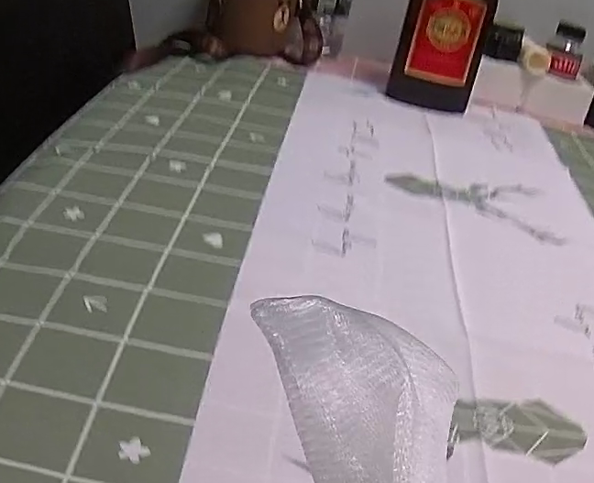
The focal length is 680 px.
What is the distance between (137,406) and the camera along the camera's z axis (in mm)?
312

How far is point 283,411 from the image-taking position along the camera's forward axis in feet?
1.07

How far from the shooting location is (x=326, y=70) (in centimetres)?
83.8

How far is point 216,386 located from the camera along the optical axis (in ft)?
1.09

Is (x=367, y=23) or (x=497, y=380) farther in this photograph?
(x=367, y=23)

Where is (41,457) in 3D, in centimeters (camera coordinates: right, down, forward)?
(-11.5, 8.9, 27.5)

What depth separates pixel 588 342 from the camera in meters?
0.42

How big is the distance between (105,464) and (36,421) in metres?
0.04

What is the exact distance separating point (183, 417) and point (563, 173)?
0.52 metres

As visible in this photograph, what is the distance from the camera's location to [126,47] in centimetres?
77.4

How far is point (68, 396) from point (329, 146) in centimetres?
37.7

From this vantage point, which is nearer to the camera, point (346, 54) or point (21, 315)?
point (21, 315)

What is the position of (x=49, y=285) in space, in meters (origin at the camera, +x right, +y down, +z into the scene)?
(-0.145, 0.021, 0.382)

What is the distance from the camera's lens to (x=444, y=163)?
634mm

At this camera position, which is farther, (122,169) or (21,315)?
(122,169)

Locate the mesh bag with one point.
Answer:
[364, 407]

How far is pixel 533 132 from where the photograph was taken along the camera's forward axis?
78.6cm

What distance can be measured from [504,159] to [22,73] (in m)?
0.47
